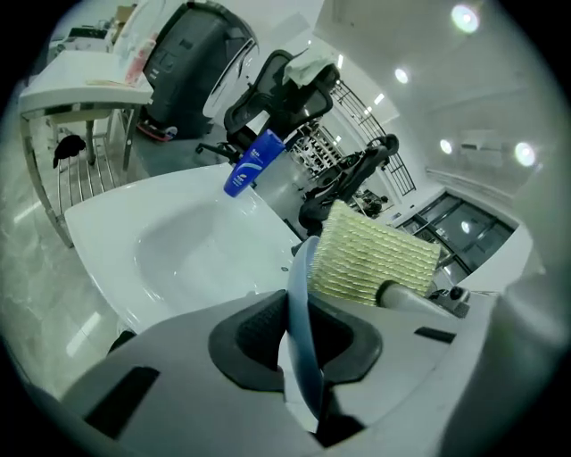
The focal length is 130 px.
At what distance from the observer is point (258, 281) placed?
0.891ft

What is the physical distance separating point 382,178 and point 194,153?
239.37 inches

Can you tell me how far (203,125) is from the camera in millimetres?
1000

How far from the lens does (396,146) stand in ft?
1.920

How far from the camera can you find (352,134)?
4.344 meters

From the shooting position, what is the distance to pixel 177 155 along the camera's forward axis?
81.3 cm

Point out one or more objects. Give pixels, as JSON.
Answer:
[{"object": "pale blue plate", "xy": [301, 289]}]

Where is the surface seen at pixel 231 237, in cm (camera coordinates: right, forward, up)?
(-12.2, 27.6, -2.4)

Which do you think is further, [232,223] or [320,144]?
[320,144]

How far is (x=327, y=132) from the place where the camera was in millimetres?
4574

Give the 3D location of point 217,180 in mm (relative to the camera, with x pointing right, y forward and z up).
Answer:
(-184, 315, 119)

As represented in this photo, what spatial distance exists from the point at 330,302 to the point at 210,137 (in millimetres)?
1798

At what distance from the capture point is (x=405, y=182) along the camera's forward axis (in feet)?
14.741

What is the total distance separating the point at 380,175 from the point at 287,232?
597.7 centimetres

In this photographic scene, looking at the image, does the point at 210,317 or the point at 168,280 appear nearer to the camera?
the point at 210,317

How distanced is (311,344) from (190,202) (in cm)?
29.5

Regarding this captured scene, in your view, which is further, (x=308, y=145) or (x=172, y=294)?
(x=308, y=145)

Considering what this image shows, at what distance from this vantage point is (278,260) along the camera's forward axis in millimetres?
350
